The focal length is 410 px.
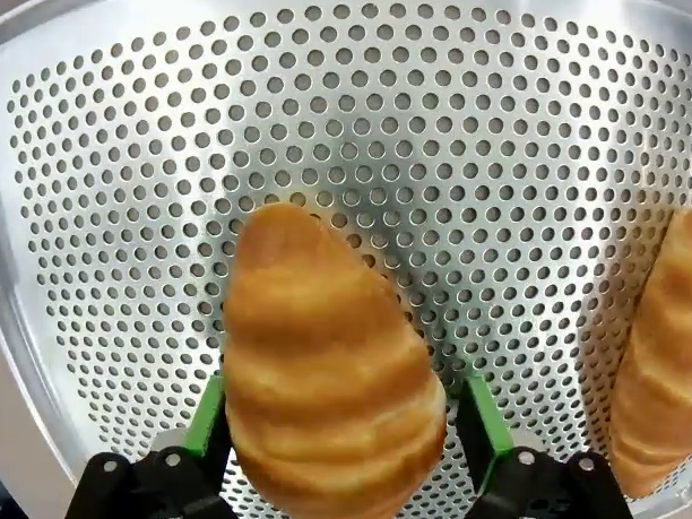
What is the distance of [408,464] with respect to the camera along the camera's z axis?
10.5 cm

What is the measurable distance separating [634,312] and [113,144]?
202 mm

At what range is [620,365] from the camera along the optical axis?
0.140 meters

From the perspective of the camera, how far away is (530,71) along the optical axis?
108 mm

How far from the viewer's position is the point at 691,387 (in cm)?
9.9

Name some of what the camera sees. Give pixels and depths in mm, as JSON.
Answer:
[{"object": "perforated tray", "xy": [493, 140], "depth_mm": 115}, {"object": "croissant", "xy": [325, 354], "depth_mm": 98}]

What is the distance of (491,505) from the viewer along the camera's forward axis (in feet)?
0.234

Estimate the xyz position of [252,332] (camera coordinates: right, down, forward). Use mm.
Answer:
(-24, 18, 100)

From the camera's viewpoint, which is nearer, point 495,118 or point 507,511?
point 507,511

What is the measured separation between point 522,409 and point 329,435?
0.094 meters

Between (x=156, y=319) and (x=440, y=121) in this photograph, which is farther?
(x=156, y=319)

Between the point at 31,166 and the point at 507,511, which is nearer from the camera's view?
the point at 507,511

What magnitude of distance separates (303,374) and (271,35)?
9.5 cm

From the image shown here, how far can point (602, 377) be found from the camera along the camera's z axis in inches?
5.76

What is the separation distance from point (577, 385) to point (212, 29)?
18.7 cm

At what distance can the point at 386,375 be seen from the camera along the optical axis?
0.102 metres

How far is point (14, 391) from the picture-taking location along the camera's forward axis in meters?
0.154

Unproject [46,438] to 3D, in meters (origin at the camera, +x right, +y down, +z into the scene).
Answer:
(-0.148, 0.087, 0.149)
